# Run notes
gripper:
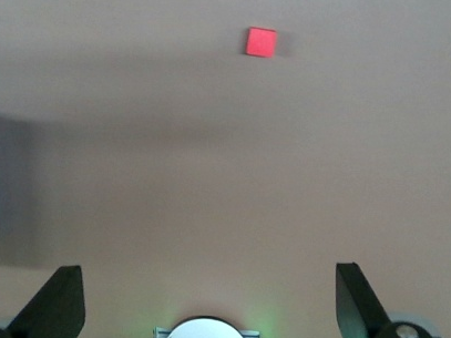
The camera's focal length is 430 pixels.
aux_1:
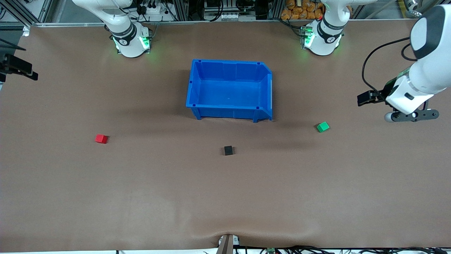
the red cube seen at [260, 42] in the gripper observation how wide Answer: 4.0 cm
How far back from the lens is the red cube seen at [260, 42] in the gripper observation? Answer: 60.0 cm
